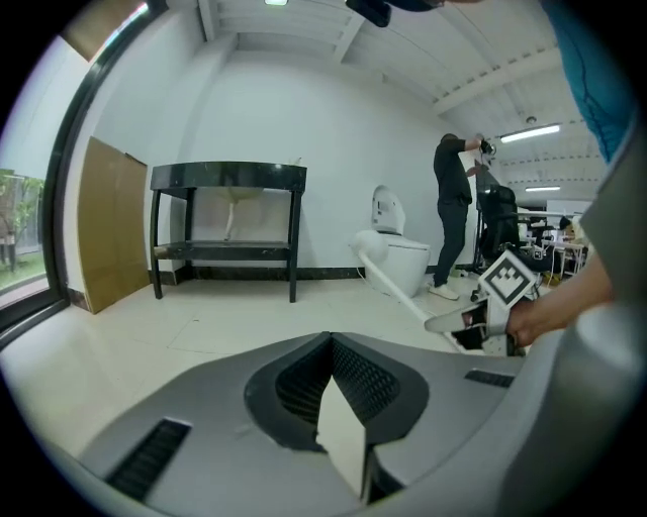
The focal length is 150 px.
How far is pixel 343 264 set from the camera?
5.227ft

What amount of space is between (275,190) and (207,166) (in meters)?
0.646

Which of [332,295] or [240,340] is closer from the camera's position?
[240,340]

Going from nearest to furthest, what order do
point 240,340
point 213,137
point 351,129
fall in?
point 240,340 → point 213,137 → point 351,129

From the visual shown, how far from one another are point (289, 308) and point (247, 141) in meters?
1.494

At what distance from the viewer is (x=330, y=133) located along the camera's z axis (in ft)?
4.393

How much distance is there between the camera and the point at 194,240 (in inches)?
43.75

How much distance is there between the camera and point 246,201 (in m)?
1.224

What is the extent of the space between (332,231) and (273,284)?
752 millimetres

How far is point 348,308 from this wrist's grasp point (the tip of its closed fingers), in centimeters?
90.5

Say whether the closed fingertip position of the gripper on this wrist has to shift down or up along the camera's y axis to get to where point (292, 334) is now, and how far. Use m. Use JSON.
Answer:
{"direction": "down", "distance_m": 0.323}

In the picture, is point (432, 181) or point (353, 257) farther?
point (432, 181)

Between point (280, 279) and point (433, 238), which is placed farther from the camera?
point (433, 238)

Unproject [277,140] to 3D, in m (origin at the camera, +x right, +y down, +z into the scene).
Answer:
(-0.470, -1.074, 1.212)

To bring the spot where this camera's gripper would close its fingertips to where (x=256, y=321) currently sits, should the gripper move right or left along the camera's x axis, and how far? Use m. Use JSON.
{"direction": "left", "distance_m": 0.381}

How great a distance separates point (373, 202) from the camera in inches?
57.96

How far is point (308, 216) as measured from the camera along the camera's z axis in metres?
1.418

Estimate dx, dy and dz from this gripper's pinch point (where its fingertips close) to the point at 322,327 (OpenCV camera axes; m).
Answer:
(-0.029, 0.321, 0.620)

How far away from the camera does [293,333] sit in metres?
0.660

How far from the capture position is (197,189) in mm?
1077

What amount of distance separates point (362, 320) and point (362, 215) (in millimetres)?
1112

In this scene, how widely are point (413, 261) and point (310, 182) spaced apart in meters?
1.137

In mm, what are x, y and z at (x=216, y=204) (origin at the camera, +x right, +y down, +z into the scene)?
(-985, -444, 1155)

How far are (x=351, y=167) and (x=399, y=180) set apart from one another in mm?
661

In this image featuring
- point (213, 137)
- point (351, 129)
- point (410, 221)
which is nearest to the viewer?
point (213, 137)

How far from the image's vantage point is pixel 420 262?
3.412 feet

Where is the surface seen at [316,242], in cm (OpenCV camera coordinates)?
(-10.0, -11.0, 148.0)
